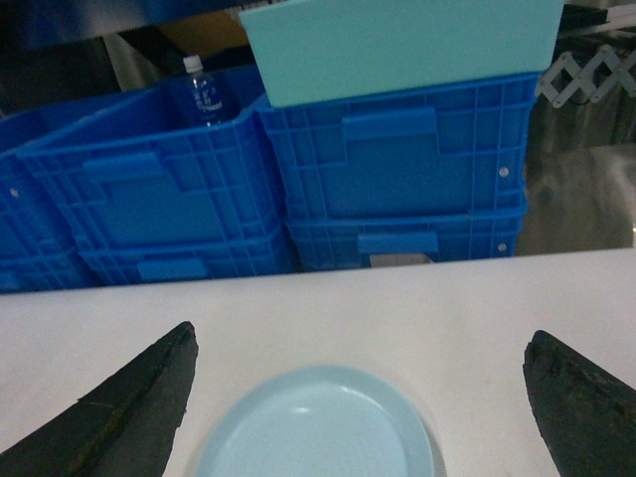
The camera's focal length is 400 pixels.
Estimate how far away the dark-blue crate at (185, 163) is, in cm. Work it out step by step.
True span ≈ 31.0 cm
Opposite edges: (47, 190), (270, 147)
Span in the image = √((270 − 47)² + (190 − 147)²) = 227 px
Depth = focal length × true span / span in the image = 400 × 31.0 / 227 = 54.6 cm
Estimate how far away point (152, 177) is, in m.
0.494
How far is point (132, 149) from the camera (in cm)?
47.1
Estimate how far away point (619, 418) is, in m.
0.071
